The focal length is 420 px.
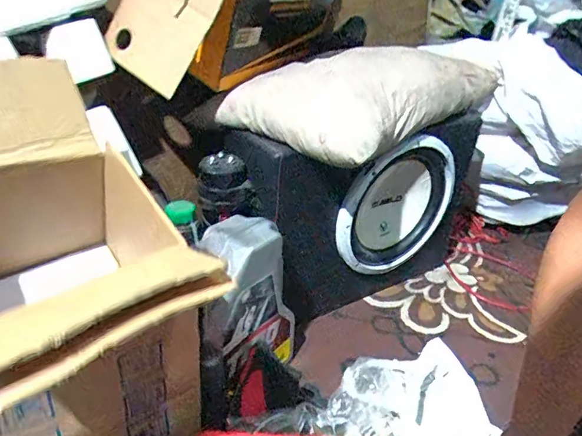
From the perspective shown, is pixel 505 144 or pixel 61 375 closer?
pixel 61 375

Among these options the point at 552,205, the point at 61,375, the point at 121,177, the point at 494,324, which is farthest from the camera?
the point at 552,205

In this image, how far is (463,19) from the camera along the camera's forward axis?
63.01 inches

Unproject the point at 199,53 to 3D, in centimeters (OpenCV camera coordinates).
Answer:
(-15.0, -27.1, 69.5)

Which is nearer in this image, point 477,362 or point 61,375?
point 61,375

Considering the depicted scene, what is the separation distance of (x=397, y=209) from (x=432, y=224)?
11.2cm

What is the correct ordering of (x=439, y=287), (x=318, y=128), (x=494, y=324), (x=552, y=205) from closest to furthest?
1. (x=318, y=128)
2. (x=494, y=324)
3. (x=439, y=287)
4. (x=552, y=205)

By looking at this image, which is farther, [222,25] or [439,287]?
[439,287]

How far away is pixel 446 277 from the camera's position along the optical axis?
107.1 cm

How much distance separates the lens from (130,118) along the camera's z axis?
29.34 inches

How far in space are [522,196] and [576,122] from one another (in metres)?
0.277

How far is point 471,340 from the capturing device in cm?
87.4

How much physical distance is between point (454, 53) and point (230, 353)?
944mm

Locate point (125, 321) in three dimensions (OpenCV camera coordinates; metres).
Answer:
(-0.127, 0.080, 0.323)

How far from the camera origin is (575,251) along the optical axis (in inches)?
12.88

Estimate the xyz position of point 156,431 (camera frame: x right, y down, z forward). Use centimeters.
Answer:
(-16.7, 26.6, 52.5)

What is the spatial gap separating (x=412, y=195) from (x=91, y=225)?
650 millimetres

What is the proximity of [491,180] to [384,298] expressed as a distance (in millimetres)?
464

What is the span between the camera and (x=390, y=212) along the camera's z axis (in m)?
0.927

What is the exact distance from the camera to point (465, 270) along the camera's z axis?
110.7cm

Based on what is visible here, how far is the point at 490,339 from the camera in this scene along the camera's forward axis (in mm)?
872

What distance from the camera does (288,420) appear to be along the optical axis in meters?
0.589

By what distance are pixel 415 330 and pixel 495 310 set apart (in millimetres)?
218
